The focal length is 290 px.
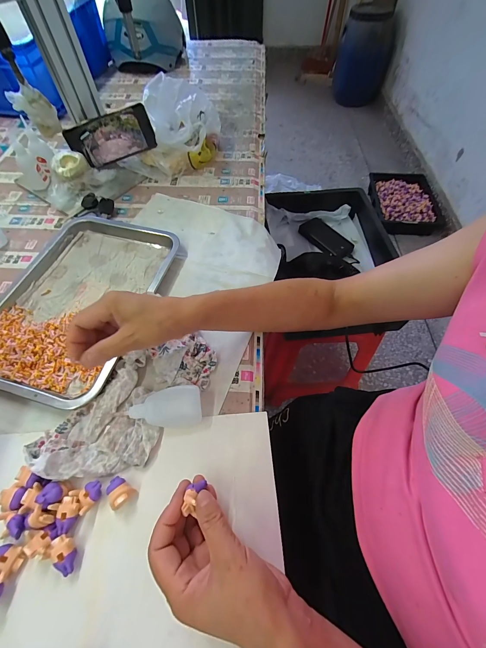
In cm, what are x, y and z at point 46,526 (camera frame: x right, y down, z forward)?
(-19.1, 19.7, 27.9)

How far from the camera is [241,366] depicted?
38.2 cm

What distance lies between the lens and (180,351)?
0.371m

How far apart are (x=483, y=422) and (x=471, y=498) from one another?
55 mm

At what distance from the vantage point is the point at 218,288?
0.453m

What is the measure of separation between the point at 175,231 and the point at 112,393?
0.310 m

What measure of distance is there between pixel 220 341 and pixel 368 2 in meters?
2.572

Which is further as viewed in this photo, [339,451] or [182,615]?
[339,451]

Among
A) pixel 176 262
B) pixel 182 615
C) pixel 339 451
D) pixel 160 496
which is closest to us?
pixel 182 615

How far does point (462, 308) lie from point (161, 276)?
0.371 meters

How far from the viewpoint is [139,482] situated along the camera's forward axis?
310mm

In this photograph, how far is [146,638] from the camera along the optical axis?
0.813 ft

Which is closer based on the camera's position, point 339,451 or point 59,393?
point 59,393

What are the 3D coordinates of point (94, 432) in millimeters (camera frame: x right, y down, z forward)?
(-171, 125, 332)

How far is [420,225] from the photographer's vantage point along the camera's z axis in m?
1.418

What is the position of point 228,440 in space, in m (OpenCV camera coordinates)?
(-0.018, 0.138, 0.340)

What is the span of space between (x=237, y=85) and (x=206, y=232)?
60.4 cm

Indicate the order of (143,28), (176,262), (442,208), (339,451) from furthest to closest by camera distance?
(442,208) → (143,28) → (176,262) → (339,451)

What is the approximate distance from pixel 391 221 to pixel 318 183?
1.743 ft

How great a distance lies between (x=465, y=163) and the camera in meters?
1.308

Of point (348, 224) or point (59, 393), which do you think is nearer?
point (59, 393)

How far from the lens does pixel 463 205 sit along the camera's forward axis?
54.03 inches

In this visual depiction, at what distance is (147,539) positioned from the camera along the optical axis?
0.946 ft
